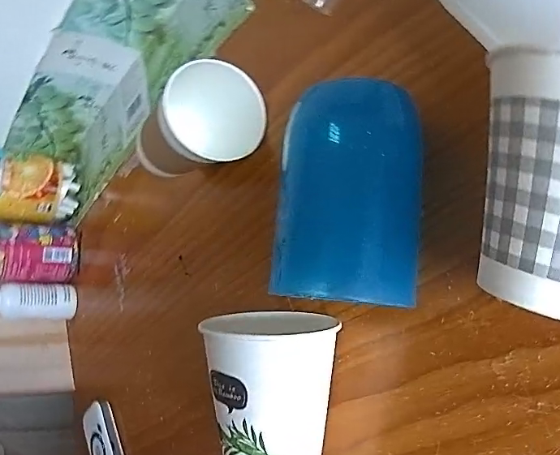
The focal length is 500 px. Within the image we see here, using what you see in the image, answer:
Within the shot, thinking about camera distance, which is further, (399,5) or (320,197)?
(399,5)

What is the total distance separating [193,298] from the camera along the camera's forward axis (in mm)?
364

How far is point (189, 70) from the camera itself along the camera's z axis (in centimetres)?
30.1

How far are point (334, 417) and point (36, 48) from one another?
1.428ft

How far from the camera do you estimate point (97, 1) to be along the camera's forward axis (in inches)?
16.46

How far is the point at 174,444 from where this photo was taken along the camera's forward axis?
14.30 inches

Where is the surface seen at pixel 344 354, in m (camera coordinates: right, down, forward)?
(0.034, 0.065, 0.255)

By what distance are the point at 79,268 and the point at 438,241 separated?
1.455 ft

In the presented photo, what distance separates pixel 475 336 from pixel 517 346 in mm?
21

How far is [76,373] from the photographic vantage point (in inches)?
20.93

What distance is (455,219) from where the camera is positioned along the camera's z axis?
0.220 meters

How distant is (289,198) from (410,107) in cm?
6.7

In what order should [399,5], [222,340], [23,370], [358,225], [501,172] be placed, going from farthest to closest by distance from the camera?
[23,370]
[399,5]
[222,340]
[358,225]
[501,172]

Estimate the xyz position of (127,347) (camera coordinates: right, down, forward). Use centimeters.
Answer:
(-13.9, 10.6, 43.5)

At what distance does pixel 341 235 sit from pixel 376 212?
0.017 m

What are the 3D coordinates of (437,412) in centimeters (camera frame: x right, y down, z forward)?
(7.3, 8.2, 20.9)

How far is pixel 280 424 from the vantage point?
218mm

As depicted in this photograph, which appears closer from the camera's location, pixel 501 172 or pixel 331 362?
pixel 501 172

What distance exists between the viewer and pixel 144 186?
44.3cm

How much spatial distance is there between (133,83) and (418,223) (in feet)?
1.245

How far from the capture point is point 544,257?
13.7 cm

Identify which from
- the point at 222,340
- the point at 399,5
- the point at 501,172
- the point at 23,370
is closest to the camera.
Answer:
the point at 501,172

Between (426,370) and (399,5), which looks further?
(399,5)
